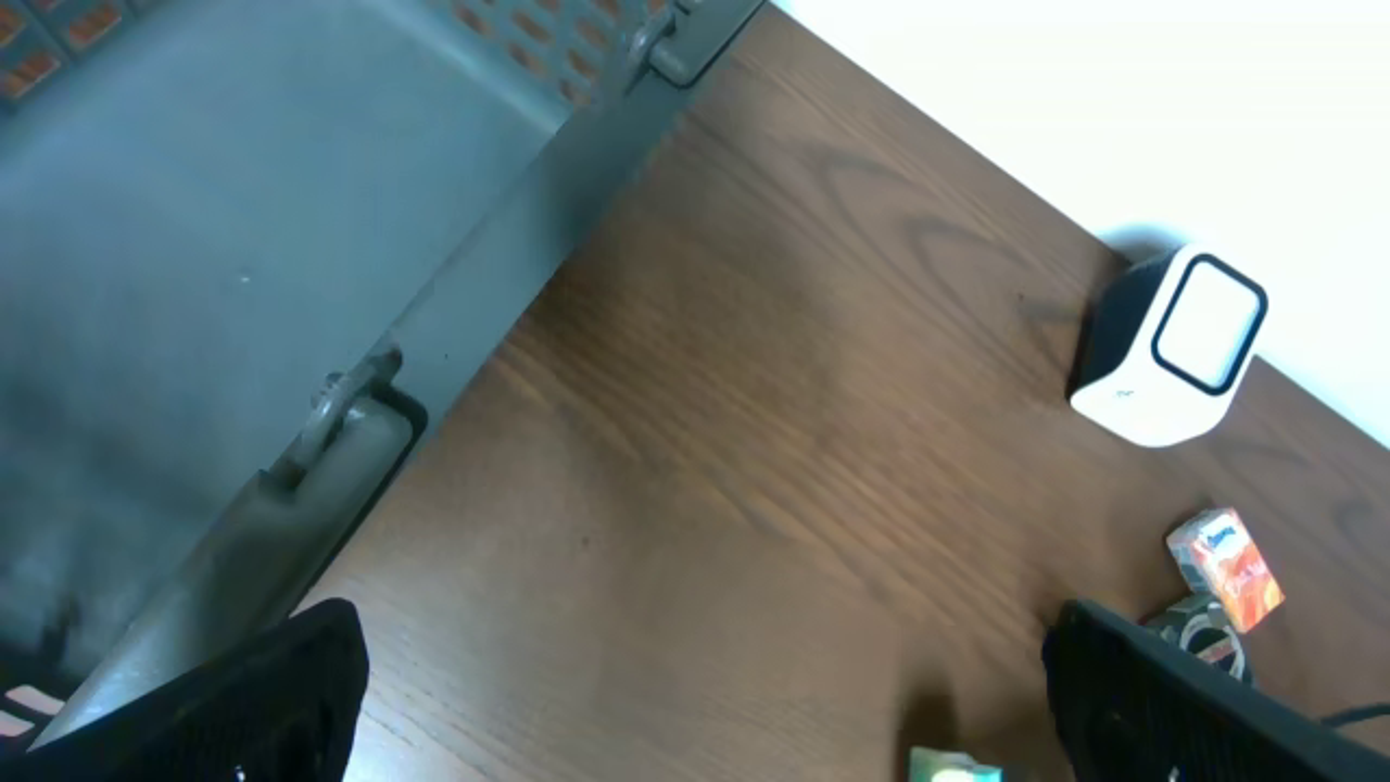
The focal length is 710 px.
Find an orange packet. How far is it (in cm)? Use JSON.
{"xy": [1212, 550], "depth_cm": 48.6}
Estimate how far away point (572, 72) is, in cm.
41.3
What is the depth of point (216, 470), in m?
0.340
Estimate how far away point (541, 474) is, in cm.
39.2
